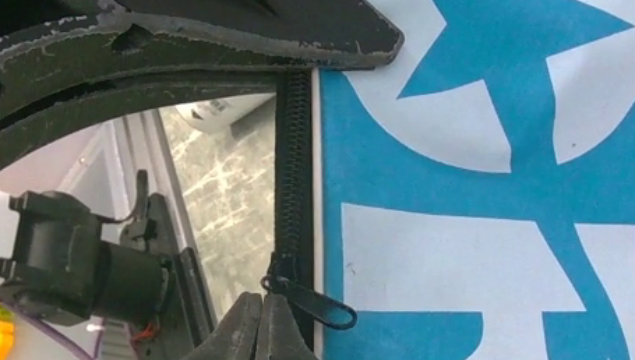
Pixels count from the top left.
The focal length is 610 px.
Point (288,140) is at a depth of 159 mm.
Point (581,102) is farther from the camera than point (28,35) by 77 mm.
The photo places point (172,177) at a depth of 583 mm.
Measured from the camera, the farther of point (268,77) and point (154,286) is point (154,286).
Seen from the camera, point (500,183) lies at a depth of 174 mm.
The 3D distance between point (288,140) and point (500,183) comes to 62 mm.
